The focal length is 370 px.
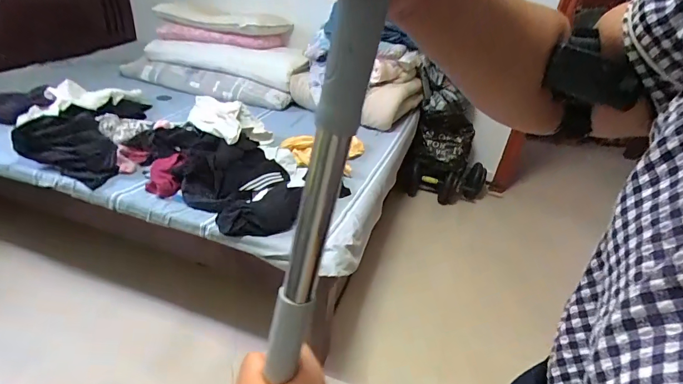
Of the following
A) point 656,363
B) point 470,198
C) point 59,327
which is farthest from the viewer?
point 470,198

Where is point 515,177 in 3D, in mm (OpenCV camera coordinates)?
(1016, -83, 2188)

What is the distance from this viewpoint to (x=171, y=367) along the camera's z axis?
1242mm

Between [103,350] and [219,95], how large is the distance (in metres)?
1.15

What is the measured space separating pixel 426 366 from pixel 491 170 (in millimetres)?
1158

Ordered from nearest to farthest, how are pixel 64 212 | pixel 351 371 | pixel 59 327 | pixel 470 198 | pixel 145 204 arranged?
pixel 145 204 < pixel 64 212 < pixel 59 327 < pixel 351 371 < pixel 470 198

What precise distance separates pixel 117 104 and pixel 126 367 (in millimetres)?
1059

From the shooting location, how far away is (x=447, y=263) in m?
2.20

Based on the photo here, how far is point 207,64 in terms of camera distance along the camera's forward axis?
6.496 feet

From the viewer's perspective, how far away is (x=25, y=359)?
1.49m

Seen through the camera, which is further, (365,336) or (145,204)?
(365,336)

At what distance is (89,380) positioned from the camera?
51.74 inches

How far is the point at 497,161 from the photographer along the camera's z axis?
2.11m

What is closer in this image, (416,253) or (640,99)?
(640,99)

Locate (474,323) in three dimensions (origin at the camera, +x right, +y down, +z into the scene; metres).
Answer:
(0.798, 0.788, 2.243)

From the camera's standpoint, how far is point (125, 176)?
1.24 meters

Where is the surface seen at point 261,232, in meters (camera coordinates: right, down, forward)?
(-0.230, 0.117, 1.070)

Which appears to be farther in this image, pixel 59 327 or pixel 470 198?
pixel 470 198

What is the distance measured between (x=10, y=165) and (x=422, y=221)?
69.72 inches

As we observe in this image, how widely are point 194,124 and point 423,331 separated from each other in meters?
1.66

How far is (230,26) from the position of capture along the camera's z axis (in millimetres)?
1747

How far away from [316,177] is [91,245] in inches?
54.05

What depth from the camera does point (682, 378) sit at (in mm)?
157
